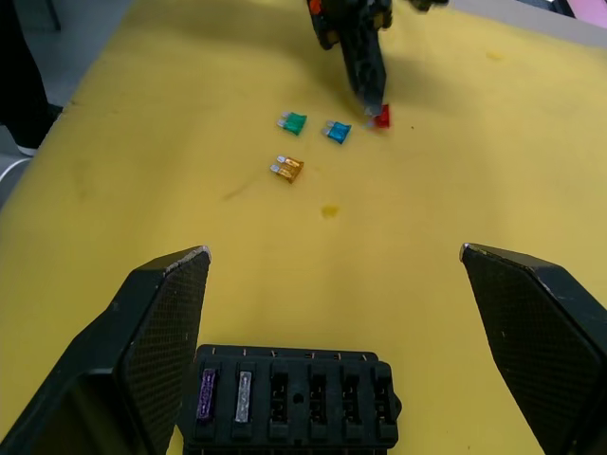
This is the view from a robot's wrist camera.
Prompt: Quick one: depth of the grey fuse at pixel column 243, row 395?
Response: 15.6cm

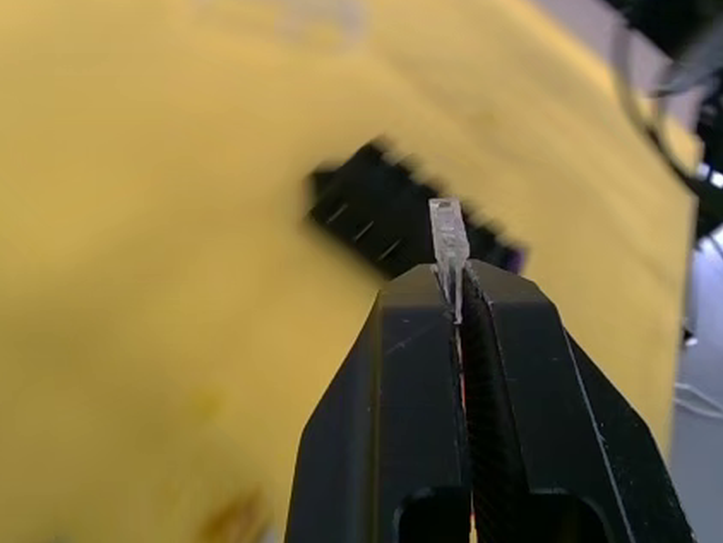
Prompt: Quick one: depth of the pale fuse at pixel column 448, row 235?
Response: 9.9cm

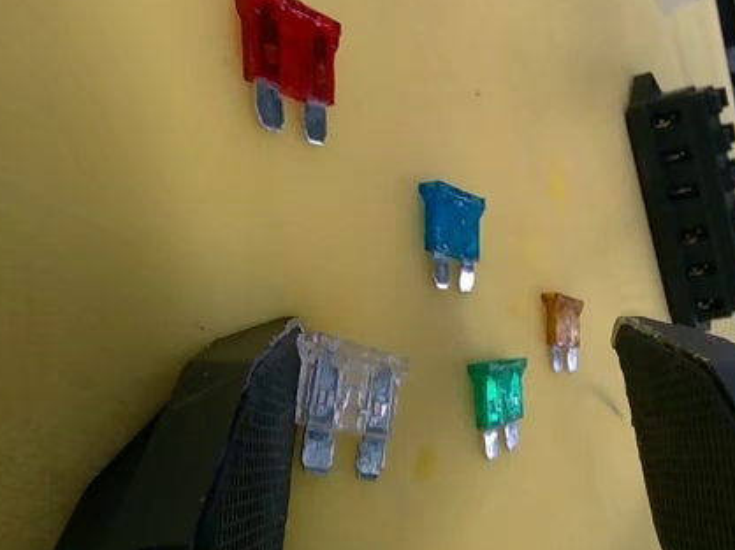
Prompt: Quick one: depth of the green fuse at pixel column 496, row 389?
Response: 13.8cm

